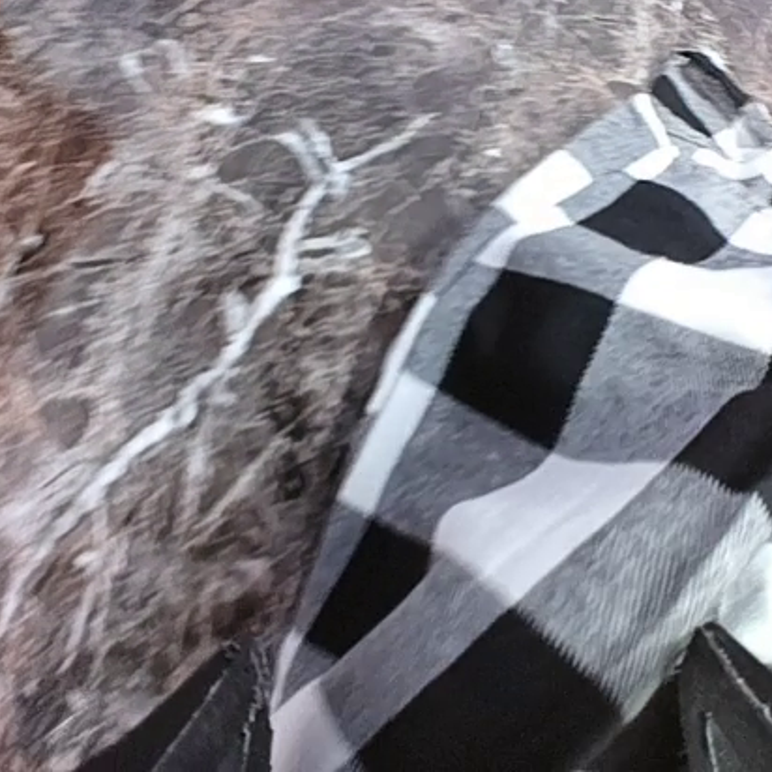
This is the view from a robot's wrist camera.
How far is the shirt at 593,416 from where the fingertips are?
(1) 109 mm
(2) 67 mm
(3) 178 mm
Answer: (2) 67 mm
